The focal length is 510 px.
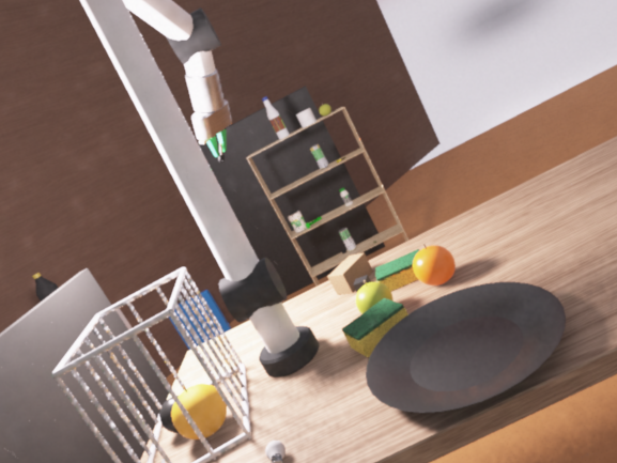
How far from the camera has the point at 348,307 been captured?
3.114 feet

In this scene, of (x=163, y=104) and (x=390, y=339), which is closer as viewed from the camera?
(x=390, y=339)

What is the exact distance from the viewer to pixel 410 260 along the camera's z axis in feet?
3.003

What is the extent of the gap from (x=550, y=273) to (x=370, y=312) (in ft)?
0.873

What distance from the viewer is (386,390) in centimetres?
62.2

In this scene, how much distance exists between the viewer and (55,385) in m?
0.853

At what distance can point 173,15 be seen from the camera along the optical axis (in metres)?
0.939

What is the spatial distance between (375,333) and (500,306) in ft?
0.591

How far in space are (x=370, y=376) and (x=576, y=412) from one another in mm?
1079

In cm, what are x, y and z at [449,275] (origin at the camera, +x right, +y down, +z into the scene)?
(23.0, 7.2, 82.6)

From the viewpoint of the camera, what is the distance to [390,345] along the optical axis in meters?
0.714

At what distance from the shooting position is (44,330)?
0.893m

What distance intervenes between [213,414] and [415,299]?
362 millimetres

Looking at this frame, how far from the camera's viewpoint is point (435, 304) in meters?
0.751

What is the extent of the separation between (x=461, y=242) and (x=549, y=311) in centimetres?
37.1

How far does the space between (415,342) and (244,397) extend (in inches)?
11.07

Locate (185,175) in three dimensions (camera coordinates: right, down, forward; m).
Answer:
(-0.190, -0.086, 0.798)

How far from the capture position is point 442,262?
81.7cm

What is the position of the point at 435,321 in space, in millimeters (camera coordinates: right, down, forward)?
(183, 129, 729)
